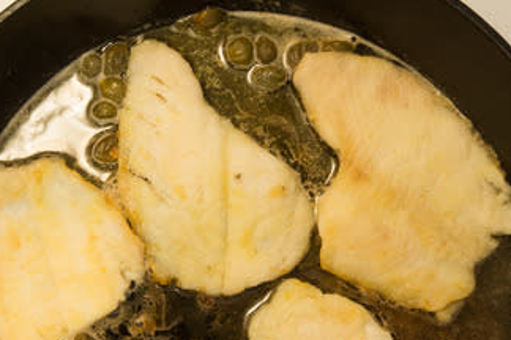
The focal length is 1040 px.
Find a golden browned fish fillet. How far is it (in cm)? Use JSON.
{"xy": [401, 181], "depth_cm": 44.4}
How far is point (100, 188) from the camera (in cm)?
45.4
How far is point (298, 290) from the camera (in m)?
0.445
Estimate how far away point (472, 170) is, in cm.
44.5
